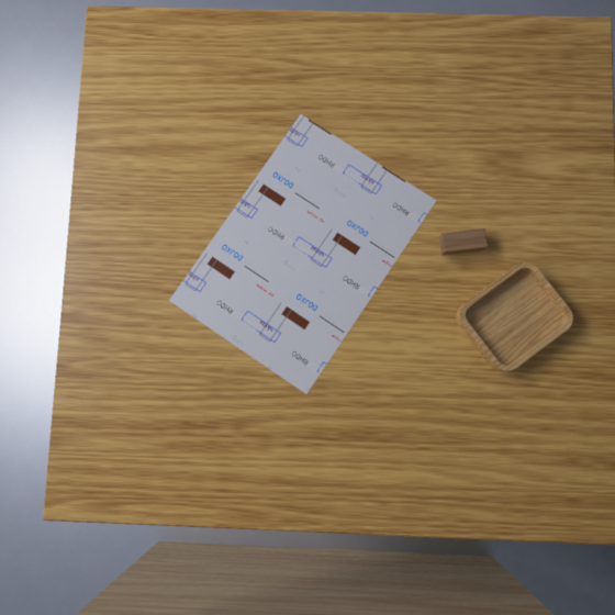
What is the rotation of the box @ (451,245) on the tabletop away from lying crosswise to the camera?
Around 7 deg
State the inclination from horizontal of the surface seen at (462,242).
Around 0 deg
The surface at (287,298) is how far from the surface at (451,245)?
Around 21.5 cm
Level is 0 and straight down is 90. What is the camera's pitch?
Around 82 deg
